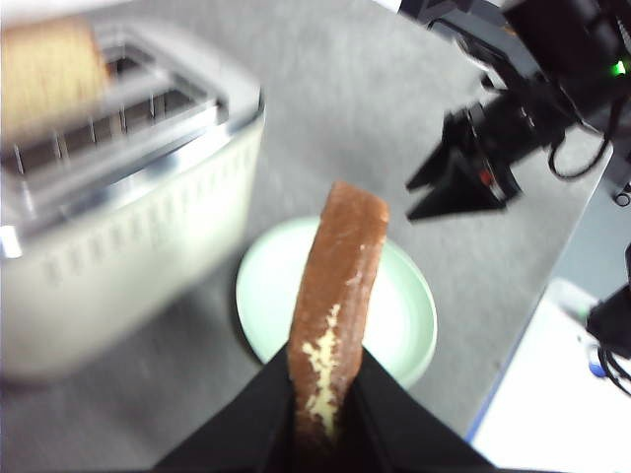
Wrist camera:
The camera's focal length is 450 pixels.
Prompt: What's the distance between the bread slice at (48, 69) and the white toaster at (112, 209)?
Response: 108 millimetres

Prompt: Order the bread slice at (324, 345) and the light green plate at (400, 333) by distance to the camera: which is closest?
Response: the bread slice

